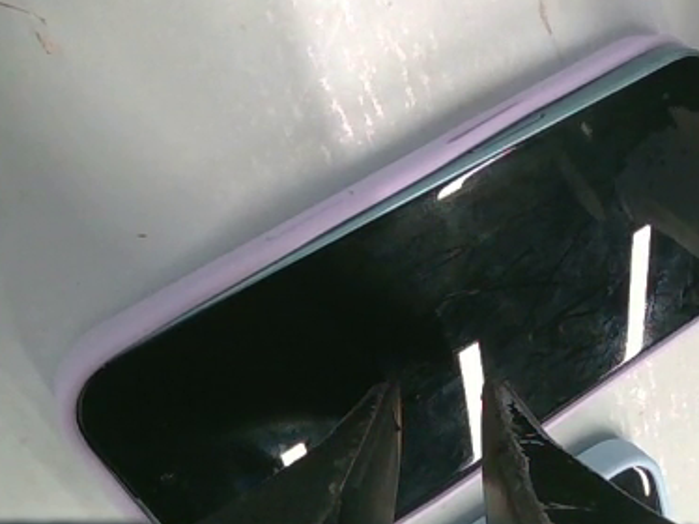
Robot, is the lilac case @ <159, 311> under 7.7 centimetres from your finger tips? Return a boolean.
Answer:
true
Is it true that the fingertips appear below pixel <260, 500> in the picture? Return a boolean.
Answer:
false
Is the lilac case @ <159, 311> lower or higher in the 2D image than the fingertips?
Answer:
higher
